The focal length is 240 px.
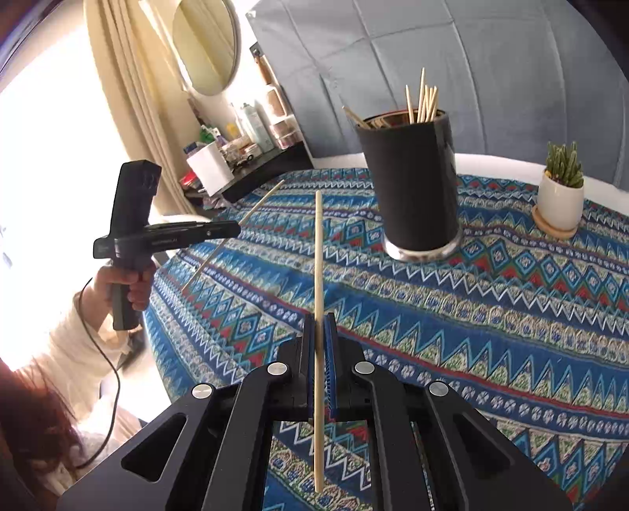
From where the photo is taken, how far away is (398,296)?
252 millimetres

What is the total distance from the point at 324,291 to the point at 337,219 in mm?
163

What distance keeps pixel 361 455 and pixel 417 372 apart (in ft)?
0.287

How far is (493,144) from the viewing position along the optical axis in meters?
0.365

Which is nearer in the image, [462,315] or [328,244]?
[462,315]

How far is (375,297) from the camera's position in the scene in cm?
26.5

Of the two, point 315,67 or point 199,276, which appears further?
point 315,67

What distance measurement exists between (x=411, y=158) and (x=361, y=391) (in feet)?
0.685

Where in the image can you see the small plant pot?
(560, 204)

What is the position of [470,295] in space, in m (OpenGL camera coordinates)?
(0.163, -0.035, -0.214)

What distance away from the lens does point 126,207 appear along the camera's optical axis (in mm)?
195

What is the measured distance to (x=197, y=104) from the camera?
3.314 feet

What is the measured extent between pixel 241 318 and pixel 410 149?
0.291 metres

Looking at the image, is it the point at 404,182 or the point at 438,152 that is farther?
the point at 404,182

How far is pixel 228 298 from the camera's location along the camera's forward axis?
36.6cm

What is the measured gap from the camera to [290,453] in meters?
0.162

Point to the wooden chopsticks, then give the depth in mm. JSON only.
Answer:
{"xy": [423, 98], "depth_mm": 219}

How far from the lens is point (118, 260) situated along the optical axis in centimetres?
21.1

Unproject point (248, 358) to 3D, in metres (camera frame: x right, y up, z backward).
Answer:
(-0.076, -0.113, -0.261)

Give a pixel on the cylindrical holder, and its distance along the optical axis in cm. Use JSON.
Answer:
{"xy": [413, 181], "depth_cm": 22.0}
